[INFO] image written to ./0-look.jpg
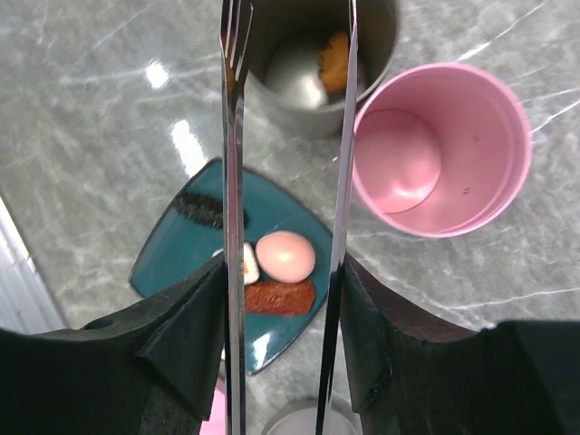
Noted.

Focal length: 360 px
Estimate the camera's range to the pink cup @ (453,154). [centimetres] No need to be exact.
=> 32
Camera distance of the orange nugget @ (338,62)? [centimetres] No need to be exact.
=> 32
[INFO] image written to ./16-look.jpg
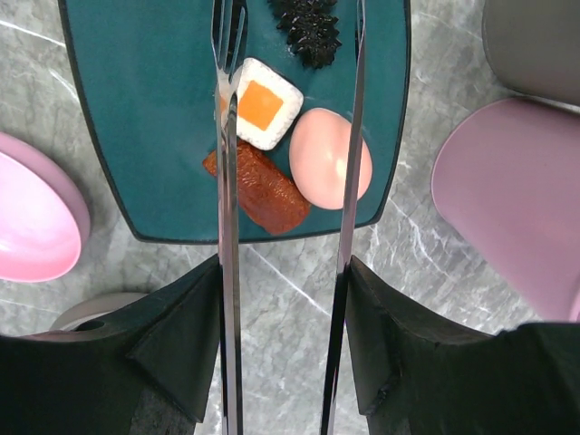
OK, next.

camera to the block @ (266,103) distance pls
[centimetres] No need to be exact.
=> 19
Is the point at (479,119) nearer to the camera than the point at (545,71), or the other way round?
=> point at (545,71)
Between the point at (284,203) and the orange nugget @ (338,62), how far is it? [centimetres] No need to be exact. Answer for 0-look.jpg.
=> 14
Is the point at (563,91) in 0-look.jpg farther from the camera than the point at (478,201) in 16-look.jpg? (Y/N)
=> Y
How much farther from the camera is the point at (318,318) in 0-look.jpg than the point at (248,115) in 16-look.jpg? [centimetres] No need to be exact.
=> 19
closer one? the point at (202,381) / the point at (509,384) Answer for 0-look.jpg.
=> point at (509,384)
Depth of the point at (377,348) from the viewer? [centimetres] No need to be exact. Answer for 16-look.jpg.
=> 8
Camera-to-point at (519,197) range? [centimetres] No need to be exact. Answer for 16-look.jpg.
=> 18
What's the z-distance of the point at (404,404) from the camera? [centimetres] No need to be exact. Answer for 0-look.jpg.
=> 6
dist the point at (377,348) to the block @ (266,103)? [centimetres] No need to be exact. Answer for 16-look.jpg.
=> 15
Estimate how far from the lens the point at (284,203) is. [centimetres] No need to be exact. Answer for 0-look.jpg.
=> 36
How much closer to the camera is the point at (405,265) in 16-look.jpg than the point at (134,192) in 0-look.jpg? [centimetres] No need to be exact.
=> 9
